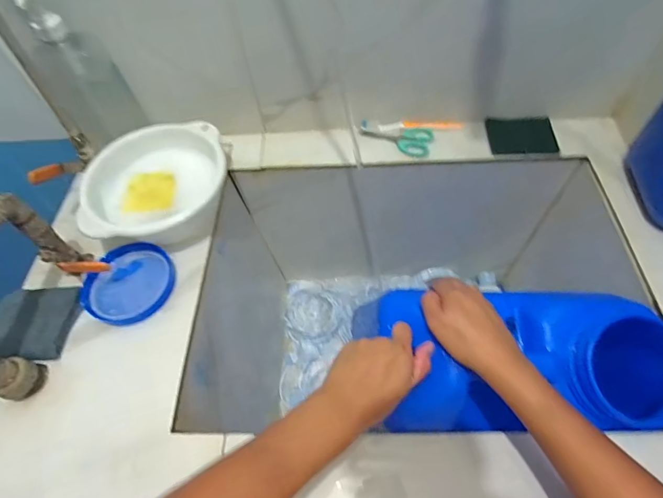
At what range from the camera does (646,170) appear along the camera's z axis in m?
0.544

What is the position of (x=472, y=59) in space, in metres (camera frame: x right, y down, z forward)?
(0.210, -0.282, 0.588)

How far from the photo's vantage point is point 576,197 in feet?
2.140

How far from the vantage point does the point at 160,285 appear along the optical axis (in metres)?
0.546

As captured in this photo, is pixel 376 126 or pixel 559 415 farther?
pixel 376 126

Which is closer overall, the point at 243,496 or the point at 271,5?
the point at 243,496

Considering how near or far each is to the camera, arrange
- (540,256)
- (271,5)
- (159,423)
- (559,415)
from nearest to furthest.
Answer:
(559,415), (159,423), (271,5), (540,256)

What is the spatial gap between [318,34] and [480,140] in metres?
0.313

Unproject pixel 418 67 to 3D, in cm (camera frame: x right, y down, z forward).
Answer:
(13.9, -29.0, 63.0)

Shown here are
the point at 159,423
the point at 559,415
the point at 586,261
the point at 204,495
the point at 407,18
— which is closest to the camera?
the point at 204,495

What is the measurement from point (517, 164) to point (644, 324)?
34.3 centimetres

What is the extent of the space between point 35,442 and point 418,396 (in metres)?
0.445

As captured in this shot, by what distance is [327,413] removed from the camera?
331 mm

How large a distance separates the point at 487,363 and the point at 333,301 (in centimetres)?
56.6

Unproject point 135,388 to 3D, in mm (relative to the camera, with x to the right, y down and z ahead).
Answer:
(-239, 170, 482)

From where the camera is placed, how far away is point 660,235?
0.541 m

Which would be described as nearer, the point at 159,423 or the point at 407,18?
the point at 159,423

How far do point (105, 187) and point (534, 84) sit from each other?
67.6 centimetres

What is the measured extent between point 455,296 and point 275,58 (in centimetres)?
43.3

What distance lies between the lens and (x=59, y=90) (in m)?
0.583

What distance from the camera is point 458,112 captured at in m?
0.652

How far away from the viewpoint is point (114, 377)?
49.3 centimetres

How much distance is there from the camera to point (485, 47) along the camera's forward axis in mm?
569
